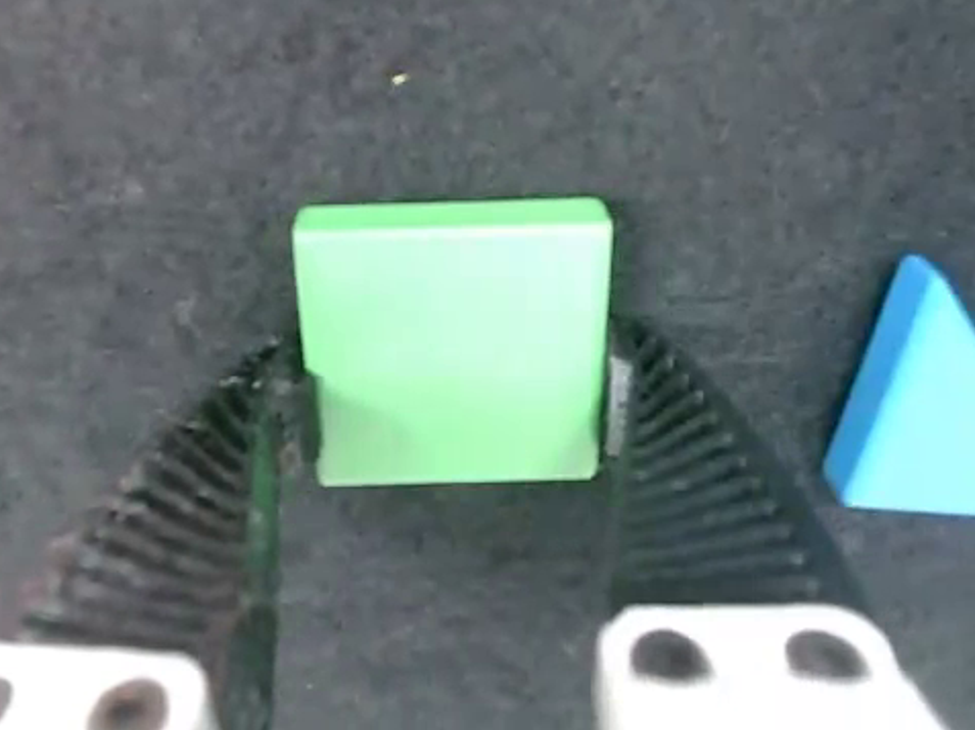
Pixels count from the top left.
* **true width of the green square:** 3.6 cm
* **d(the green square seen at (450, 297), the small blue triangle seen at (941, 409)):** 6.8 cm
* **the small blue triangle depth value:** 12.1 cm
